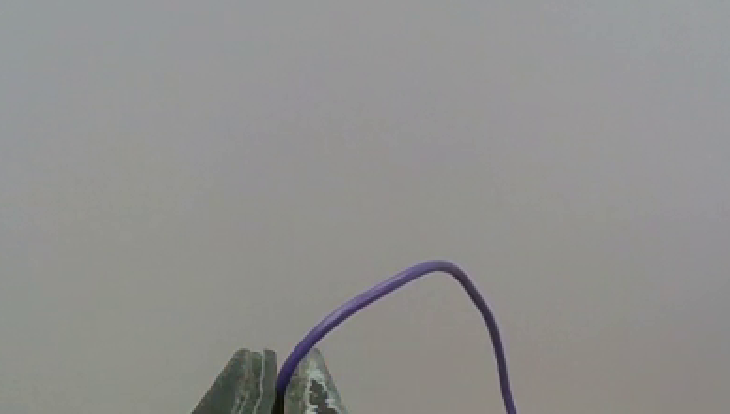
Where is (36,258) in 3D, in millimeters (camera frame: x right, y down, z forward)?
(-245, 39, 591)

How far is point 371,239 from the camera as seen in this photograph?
666 mm

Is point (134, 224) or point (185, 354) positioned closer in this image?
point (134, 224)

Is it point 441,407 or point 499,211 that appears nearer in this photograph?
point 499,211

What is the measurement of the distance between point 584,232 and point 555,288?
0.203 feet

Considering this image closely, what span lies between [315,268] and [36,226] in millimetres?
220

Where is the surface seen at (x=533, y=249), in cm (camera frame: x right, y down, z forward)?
(14.7, 3.8, 71.9)

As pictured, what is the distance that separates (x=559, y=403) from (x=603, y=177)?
0.263m

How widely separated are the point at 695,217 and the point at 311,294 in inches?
14.24

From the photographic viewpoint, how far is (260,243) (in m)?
0.638

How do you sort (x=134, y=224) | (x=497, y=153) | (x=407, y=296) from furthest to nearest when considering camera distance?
(x=407, y=296), (x=497, y=153), (x=134, y=224)

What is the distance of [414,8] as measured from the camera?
576mm

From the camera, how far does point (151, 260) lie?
62.0cm

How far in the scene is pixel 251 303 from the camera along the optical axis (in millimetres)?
666

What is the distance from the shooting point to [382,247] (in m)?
0.674

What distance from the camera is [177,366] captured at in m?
0.677

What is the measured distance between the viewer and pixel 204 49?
1.803 feet

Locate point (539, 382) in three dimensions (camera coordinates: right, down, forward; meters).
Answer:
(0.173, 0.176, 0.809)

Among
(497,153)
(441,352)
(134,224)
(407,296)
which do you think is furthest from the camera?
(441,352)

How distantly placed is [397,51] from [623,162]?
237mm

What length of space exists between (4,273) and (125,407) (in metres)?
0.165

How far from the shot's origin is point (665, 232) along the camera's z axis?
75.4cm
